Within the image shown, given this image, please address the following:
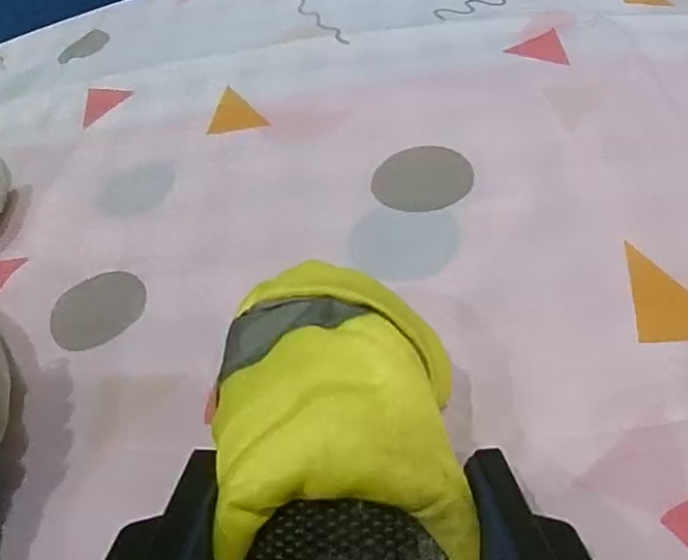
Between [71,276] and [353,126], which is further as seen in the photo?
[353,126]

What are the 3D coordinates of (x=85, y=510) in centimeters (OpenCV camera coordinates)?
(-6.0, 5.4, 13.3)

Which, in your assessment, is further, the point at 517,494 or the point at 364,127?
the point at 364,127

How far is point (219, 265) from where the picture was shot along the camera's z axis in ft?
0.59

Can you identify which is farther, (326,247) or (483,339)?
(326,247)

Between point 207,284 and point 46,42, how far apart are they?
9.96 inches

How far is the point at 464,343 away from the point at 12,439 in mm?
120

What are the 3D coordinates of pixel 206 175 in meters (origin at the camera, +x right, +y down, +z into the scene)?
(-0.046, -0.035, 0.210)

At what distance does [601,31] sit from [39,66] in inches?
11.19

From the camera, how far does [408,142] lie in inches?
7.93

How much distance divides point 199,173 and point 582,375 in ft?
0.46

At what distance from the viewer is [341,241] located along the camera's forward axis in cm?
17.6

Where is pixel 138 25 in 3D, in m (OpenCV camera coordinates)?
(-0.111, -0.138, 0.311)

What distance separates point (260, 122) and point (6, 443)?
0.14 meters

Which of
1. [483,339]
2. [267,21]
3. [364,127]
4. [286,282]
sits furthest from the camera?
[267,21]

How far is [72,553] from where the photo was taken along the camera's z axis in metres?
0.13

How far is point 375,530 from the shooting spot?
0.09 meters

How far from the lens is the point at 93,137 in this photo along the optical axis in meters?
0.24

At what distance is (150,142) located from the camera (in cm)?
23.2

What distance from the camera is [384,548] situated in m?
0.09

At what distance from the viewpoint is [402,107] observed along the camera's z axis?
0.707 feet

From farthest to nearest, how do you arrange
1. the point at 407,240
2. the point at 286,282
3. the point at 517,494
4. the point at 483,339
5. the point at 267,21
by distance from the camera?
1. the point at 267,21
2. the point at 407,240
3. the point at 483,339
4. the point at 286,282
5. the point at 517,494

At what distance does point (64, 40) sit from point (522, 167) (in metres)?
0.28
